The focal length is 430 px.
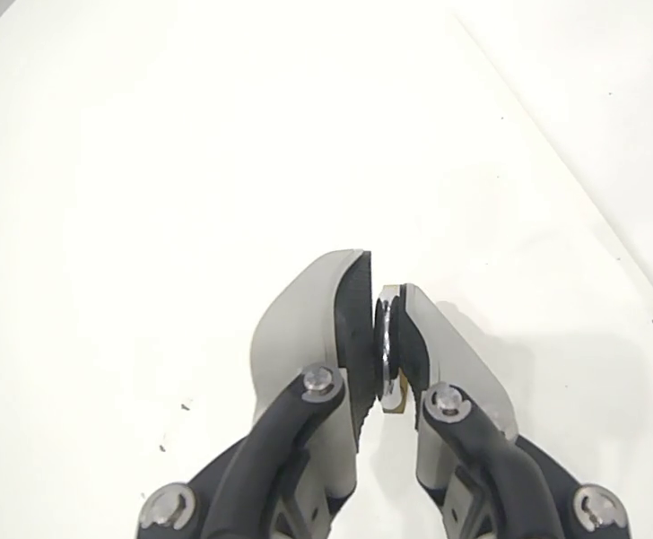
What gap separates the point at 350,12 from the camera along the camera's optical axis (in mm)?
214

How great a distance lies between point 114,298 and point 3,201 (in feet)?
0.400

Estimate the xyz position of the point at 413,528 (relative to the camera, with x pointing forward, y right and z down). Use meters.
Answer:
(0.159, 0.033, 0.102)

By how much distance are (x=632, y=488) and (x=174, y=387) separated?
0.201 meters

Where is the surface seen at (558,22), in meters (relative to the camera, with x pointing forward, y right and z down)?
(0.169, 0.096, -0.104)

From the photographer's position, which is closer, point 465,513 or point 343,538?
point 465,513

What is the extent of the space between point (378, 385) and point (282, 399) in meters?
0.038

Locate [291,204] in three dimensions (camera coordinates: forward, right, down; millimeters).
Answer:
(207, -16, -30)

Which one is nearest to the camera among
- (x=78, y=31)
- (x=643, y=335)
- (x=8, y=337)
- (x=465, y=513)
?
(x=465, y=513)

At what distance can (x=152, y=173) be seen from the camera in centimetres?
24.6

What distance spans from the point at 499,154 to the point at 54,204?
0.831ft

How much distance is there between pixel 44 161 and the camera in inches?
11.24

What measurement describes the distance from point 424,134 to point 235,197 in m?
0.097

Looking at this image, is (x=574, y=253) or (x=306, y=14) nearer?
(x=574, y=253)

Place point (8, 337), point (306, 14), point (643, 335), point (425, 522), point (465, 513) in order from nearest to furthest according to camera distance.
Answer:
1. point (465, 513)
2. point (643, 335)
3. point (425, 522)
4. point (306, 14)
5. point (8, 337)

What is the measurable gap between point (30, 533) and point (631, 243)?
0.331 m

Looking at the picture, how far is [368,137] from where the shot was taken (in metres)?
0.197

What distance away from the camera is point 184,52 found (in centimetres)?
25.5

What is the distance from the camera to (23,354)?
263 millimetres

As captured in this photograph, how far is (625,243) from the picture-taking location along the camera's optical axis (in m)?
0.144

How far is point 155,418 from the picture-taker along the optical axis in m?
0.218

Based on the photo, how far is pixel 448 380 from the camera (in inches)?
3.55

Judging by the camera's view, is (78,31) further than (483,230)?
Yes
